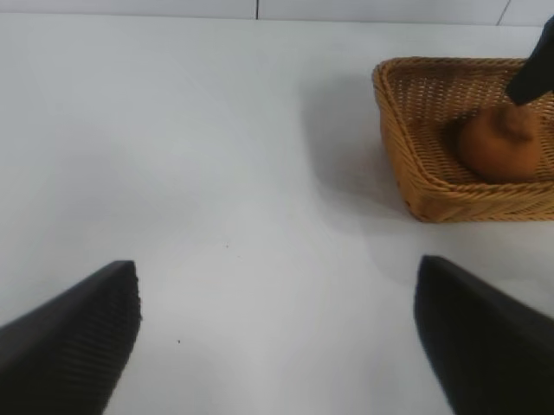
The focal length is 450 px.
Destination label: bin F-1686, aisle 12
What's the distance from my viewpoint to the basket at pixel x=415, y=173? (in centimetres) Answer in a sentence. The camera is 38.4 cm from the basket at pixel x=415, y=173.
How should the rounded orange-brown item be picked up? Grip it gently around its sides and lift it straight up.
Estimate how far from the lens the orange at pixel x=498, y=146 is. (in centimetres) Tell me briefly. About 44.9 cm.
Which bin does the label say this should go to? Bin F-1686
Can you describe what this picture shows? A brown woven basket holding a rounded orange-brown object sits at the right side of a white surface, with dark, blurry gripper fingers at the lower edges.
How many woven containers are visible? Just one
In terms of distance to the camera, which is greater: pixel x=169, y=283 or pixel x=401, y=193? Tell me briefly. Pixel x=401, y=193.
